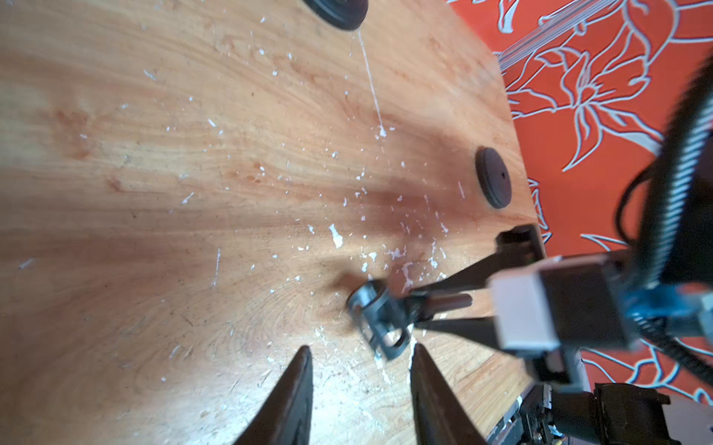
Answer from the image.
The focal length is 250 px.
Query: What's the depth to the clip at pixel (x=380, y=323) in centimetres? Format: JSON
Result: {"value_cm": 19.2}
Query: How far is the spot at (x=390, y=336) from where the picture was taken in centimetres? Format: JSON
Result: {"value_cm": 21.2}
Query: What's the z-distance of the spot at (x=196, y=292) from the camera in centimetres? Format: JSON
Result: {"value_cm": 14.5}
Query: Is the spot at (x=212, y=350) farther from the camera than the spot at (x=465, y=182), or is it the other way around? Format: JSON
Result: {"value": "spot at (x=465, y=182)"}
